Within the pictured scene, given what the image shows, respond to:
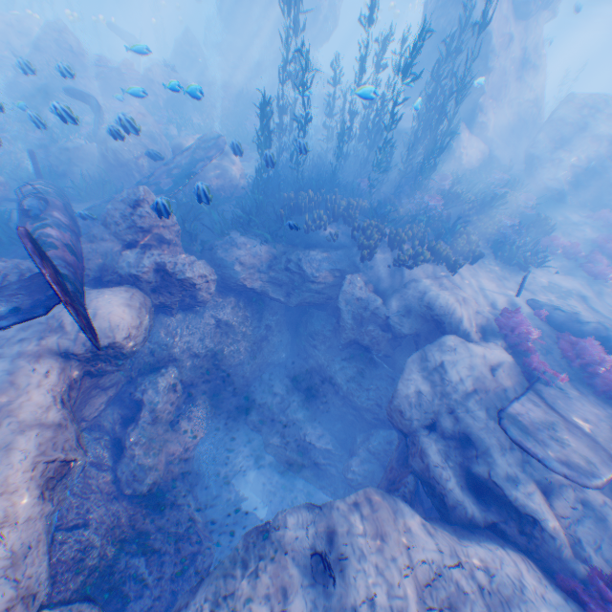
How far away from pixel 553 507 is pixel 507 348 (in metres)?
4.10

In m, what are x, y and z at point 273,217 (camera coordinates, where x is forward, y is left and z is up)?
(12.28, 1.29, 3.55)

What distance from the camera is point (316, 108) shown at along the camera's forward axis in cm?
2947

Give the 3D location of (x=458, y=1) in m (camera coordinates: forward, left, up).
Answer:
(15.72, -7.83, 15.65)

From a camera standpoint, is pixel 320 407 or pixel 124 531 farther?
pixel 320 407

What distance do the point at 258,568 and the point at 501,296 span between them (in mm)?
10493

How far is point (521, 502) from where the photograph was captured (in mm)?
6066

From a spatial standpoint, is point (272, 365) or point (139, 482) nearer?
point (139, 482)

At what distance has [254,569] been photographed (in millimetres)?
5418

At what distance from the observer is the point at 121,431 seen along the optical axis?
7.93m

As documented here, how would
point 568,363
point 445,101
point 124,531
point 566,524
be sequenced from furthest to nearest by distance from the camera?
point 445,101
point 568,363
point 124,531
point 566,524

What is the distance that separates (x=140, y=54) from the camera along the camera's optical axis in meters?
9.88

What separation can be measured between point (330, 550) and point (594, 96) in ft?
88.5

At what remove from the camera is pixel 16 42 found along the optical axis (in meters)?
21.9

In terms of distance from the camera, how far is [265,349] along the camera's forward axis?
11945 millimetres

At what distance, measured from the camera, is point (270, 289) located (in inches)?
428

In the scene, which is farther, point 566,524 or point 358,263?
point 358,263

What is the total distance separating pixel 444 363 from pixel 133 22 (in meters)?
75.0

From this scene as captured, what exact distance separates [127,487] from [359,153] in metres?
18.5

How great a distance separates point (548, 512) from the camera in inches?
237

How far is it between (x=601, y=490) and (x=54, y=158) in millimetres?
21820

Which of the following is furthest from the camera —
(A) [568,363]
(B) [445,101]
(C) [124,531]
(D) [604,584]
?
(B) [445,101]

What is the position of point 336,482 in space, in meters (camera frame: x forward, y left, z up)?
(11.61, -1.14, -6.69)
